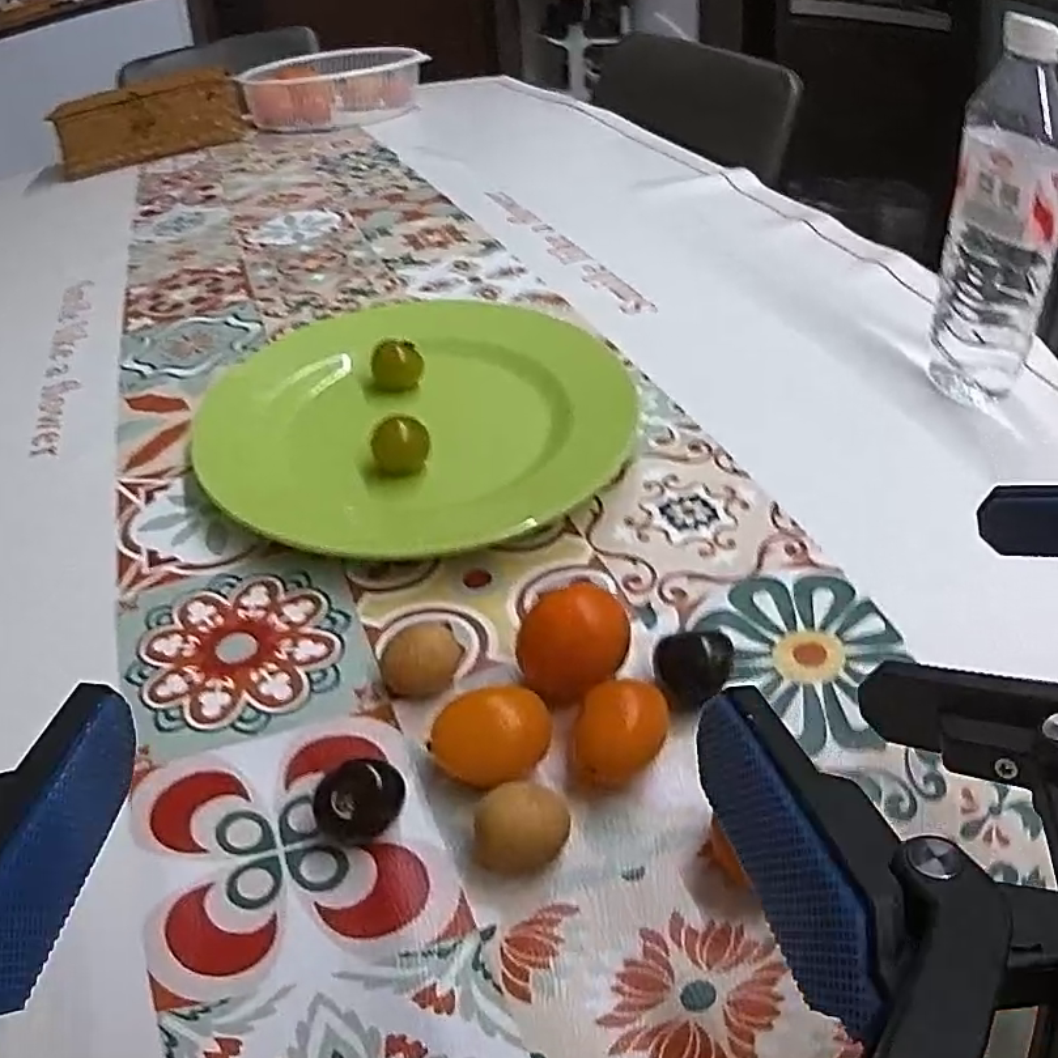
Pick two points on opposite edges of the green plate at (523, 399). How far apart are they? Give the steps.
Physical size: about 21.4 cm
Edge pixels: (191, 457), (636, 402)
Size in the image = sqrt((636 - 191)^2 + (457 - 402)^2) = 448 px
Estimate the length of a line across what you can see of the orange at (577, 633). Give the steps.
Physical size: about 3.9 cm
Edge pixels: (523, 671), (621, 604)
Size in the image = sqrt((621 - 523)^2 + (671 - 604)^2) = 119 px
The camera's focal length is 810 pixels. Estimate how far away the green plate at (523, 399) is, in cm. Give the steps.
Distance = focal length * physical size / size in the image = 810 * 21.4 / 448 = 38.7 cm
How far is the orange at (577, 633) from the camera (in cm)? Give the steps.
Distance = focal length * physical size / size in the image = 810 * 3.9 / 119 = 26.5 cm
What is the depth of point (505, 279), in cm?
54.7
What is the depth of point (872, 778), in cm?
22.3
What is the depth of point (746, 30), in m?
1.72
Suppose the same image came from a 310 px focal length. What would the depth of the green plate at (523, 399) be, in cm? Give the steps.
Distance = focal length * physical size / size in the image = 310 * 21.4 / 448 = 14.8 cm
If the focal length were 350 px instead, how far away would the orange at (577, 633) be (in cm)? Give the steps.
Distance = focal length * physical size / size in the image = 350 * 3.9 / 119 = 11.5 cm
